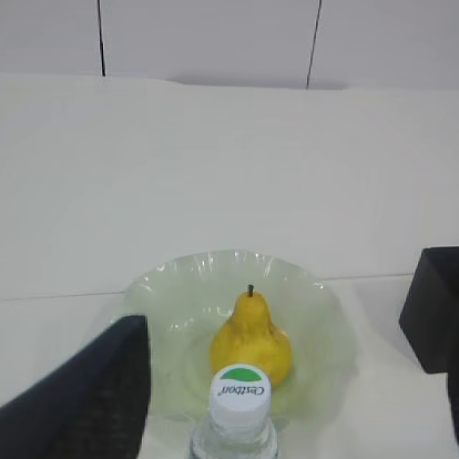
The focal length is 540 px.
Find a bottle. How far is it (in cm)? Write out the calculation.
Pixel: (234, 451)
Endpoints: (195, 428), (274, 428)
Apparent size = 274 - 195 = 79 px
Physical size ≈ 4.3 cm
Depth = focal length · physical size / apparent size = 540 · 4.3 / 79 = 29.4 cm
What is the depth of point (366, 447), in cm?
46.7
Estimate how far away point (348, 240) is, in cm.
71.4
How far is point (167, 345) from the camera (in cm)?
52.2
